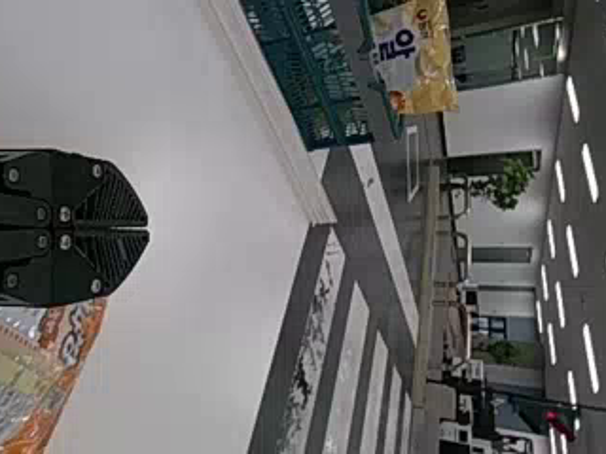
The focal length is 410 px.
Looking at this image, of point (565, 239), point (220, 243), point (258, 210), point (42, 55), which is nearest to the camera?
point (42, 55)

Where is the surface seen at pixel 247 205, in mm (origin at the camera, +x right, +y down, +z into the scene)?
(-74, -28, 533)

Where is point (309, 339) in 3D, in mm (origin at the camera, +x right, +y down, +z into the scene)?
(36, 714, 2614)

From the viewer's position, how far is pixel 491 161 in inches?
394.45

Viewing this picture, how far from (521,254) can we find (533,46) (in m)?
5.007

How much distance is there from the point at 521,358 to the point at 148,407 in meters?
13.515

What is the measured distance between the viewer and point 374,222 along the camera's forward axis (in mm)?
4202

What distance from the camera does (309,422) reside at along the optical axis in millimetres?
2580

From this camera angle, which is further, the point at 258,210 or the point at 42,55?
the point at 258,210

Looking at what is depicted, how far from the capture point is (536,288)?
11.173 meters

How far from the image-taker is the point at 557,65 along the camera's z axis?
28.214 ft

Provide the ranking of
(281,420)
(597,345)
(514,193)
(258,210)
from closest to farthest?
(258,210) → (281,420) → (597,345) → (514,193)

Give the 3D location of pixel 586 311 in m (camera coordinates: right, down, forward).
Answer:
(5.041, 1.510, 7.664)

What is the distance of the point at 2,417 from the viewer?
195 mm

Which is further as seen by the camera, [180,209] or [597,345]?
[597,345]

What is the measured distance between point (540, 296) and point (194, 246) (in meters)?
12.624

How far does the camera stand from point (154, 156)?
1.254 ft

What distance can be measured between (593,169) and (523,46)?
3207mm

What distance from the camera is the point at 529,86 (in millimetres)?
8908

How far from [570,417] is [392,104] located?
6284 millimetres

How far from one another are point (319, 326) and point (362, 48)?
2405mm

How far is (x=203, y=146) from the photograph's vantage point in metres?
0.452

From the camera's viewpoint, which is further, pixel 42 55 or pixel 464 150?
pixel 464 150
